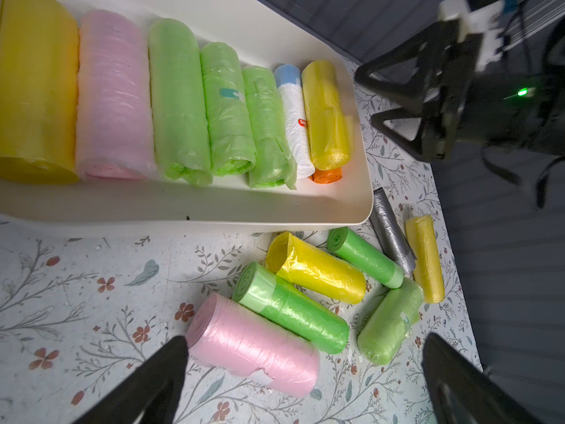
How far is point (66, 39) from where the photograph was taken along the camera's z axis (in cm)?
20.2

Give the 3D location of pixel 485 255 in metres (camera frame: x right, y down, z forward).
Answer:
(0.518, 0.105, 0.562)

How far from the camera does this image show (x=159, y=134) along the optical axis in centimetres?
21.6

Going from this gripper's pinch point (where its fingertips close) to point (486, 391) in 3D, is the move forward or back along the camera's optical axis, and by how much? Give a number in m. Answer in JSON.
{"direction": "back", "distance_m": 0.034}

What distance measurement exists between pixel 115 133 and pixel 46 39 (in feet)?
0.255

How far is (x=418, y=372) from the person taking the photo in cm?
40.5

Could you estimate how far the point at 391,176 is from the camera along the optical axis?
1.665 feet

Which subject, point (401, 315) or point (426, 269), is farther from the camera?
point (426, 269)

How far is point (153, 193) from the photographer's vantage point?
0.798 feet

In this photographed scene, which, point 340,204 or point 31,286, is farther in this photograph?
point 340,204

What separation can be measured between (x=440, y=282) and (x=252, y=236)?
377 mm

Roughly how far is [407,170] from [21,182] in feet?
2.041

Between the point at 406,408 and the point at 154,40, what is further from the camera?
the point at 406,408

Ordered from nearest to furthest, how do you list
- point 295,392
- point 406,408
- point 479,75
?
point 479,75 → point 295,392 → point 406,408

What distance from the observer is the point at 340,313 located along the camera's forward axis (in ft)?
1.118

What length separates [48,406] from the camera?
0.592ft

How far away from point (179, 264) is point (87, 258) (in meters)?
0.069

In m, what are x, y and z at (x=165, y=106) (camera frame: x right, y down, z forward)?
(-0.103, -0.088, 0.221)

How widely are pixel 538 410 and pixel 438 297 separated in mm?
384

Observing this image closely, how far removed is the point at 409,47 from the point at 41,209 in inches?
12.59

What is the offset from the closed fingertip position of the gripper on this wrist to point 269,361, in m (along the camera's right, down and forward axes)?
(-0.019, 0.080, 0.129)

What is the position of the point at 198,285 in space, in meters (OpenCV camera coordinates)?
(-0.084, 0.070, 0.251)

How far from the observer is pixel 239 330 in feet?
0.711

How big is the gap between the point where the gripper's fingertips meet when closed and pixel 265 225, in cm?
14.4

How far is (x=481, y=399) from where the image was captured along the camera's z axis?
60 mm

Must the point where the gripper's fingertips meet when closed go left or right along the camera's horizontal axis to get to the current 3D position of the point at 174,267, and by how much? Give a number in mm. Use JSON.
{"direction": "left", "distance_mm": 113}

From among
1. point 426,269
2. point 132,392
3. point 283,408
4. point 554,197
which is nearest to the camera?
point 132,392
